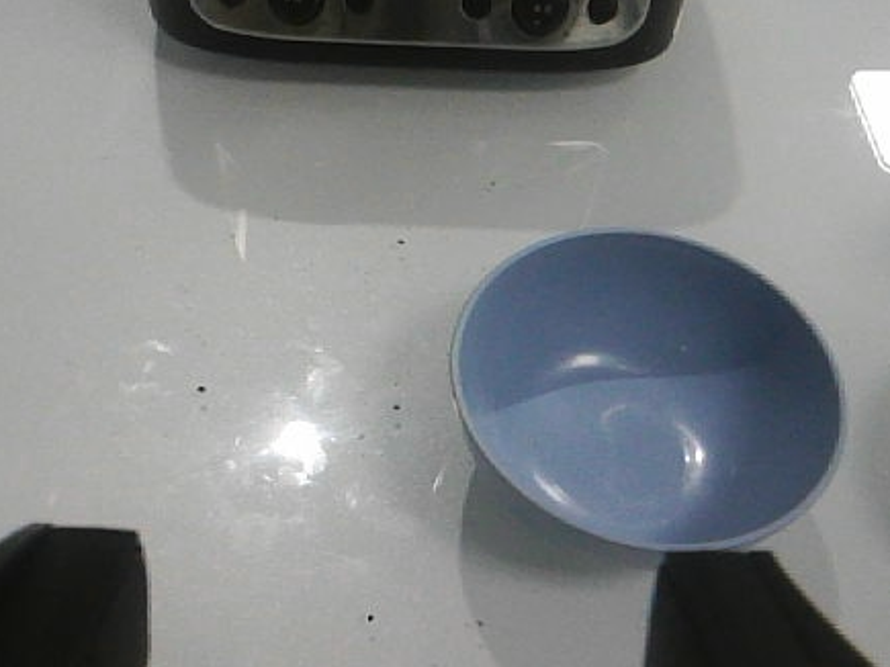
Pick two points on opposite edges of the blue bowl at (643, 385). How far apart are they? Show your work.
Actual span ~ 13.3 cm
Edges: (455, 342), (840, 439)
Apparent span = sqrt((840 - 455)**2 + (439 - 342)**2) = 397 px
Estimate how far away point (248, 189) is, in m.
0.464
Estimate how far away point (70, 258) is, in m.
0.435
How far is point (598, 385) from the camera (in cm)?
40.4
